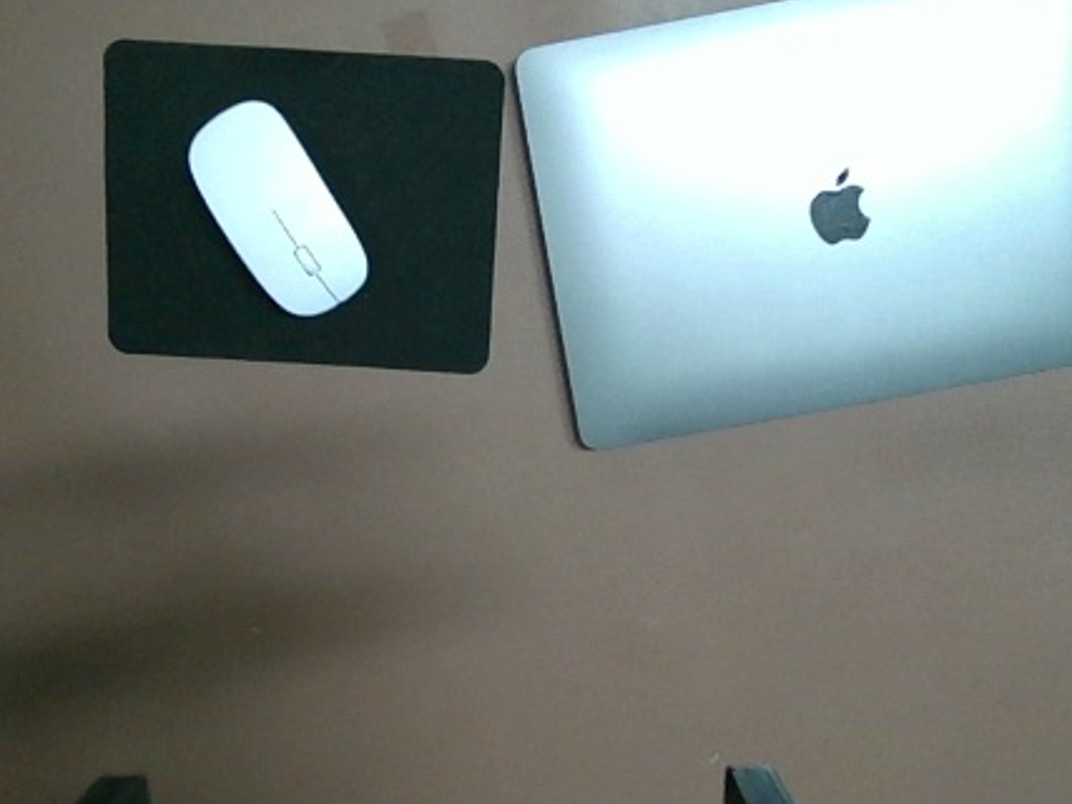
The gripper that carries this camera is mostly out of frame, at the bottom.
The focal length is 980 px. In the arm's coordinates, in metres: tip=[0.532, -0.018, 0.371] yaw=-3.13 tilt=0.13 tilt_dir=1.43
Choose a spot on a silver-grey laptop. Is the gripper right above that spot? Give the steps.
Silver-grey laptop: pixel (834, 199)
Where the gripper would land: (498, 390)
Error right in the image ≈ 0.176 m
Error up in the image ≈ 0.098 m
Image right, in the arm's axes = (cos(yaw), sin(yaw)) = (cos(-3.13), sin(-3.13)) = (-1.000, -0.012)
Image up, in the arm's axes = (-sin(yaw), cos(yaw)) = (0.012, -1.000)
Move = error right × image right + error up × image up = 0.176 × (-1.000, -0.012) + 0.098 × (0.012, -1.000) = (-0.175, -0.100) m
Goal = tip + move = (0.532, -0.018) + (-0.175, -0.100) = (0.357, -0.118) m
Distance to move = √((-0.175)² + (-0.100)²) = 0.202 m
Lined up (within 0.02 m)? 0.202 ≥ 0.02, so no
